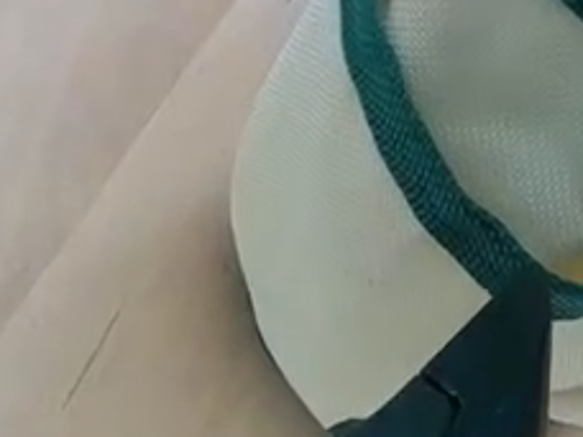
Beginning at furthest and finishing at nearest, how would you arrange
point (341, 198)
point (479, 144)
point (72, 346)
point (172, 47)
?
point (172, 47)
point (72, 346)
point (341, 198)
point (479, 144)

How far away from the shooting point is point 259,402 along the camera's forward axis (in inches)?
8.00

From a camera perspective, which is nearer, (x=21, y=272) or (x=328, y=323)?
(x=328, y=323)

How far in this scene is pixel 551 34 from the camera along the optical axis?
109 mm

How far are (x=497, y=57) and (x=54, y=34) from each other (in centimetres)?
13.3

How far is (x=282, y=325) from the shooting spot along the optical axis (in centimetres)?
17.7

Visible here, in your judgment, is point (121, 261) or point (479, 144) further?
point (121, 261)

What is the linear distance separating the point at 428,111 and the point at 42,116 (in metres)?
0.11

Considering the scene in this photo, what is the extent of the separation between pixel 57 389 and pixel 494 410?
13.8 centimetres

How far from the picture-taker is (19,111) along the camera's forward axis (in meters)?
0.21

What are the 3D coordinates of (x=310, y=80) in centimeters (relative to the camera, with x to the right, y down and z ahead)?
(0.4, -2.4, 14.7)

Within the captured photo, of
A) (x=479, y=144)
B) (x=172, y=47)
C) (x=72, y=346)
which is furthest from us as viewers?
(x=172, y=47)

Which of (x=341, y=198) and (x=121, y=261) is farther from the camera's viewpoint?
(x=121, y=261)

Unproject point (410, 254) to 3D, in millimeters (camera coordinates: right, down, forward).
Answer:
(20, 6, 137)

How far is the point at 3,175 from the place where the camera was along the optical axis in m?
0.20

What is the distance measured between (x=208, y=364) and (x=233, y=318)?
1.3 cm

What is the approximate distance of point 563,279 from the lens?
129 mm

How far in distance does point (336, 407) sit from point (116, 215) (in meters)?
0.07

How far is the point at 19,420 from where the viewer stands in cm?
18.5

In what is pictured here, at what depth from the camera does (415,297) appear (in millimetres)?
142

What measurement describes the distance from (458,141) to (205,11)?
12.9 cm

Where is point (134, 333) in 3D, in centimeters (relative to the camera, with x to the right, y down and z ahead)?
(-3.3, 2.5, 19.8)

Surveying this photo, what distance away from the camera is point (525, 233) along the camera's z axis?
12.5 cm
